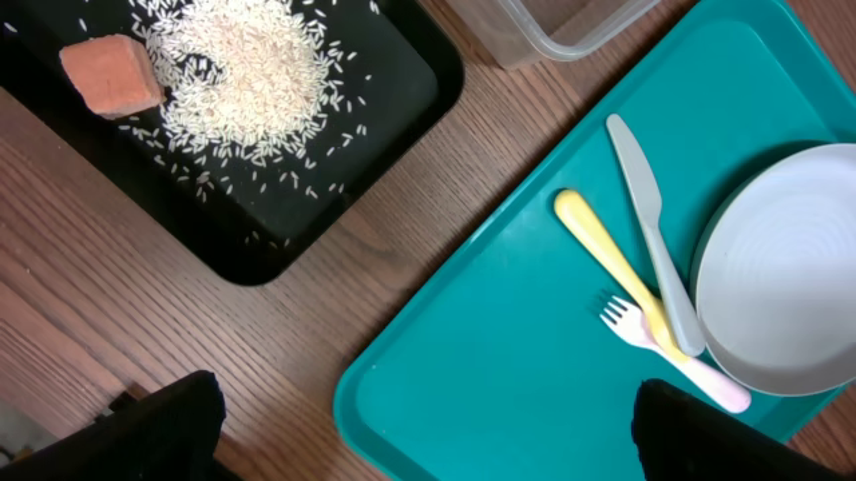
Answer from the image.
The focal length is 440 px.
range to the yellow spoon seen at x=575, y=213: 0.291 metres.
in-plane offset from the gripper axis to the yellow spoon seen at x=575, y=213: 0.098 metres to the right, 0.039 metres down.
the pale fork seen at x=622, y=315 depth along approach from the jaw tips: 0.187 metres.
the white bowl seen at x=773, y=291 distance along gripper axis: 0.205 metres.
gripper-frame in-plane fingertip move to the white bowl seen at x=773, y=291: 0.260 metres to the right, 0.105 metres down.
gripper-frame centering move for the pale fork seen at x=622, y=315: 0.139 metres to the right, 0.113 metres down.
